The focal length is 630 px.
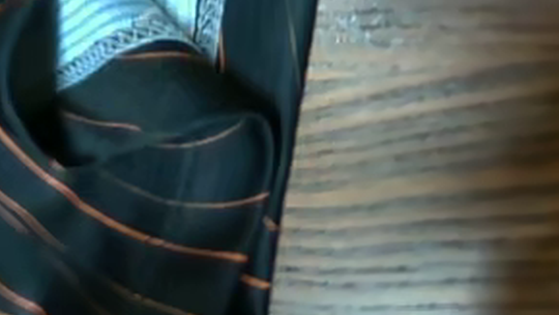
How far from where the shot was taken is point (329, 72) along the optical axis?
10.8 centimetres

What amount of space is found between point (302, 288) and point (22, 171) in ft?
0.204

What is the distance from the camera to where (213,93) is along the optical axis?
10.9cm

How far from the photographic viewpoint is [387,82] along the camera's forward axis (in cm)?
10.7

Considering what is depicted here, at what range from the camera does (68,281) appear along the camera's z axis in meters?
0.130

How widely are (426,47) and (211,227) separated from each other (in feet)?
0.160

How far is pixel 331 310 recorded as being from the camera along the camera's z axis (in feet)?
0.393

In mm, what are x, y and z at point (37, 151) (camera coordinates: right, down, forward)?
(-49, -1, 122)

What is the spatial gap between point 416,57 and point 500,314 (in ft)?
0.153

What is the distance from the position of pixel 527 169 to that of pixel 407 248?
0.077 feet

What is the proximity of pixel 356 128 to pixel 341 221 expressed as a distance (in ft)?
0.057

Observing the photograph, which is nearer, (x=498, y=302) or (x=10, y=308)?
(x=498, y=302)

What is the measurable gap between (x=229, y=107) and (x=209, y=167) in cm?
1.2

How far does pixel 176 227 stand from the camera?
119mm

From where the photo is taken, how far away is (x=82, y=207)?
123mm

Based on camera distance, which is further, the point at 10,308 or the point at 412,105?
the point at 10,308

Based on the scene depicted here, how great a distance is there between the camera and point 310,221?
0.381ft

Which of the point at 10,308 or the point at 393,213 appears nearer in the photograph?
the point at 393,213

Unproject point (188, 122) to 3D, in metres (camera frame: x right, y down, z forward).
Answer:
(-0.016, -0.006, 0.111)

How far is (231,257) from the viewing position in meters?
0.119

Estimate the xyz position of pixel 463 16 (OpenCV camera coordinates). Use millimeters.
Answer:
(28, -21, 101)
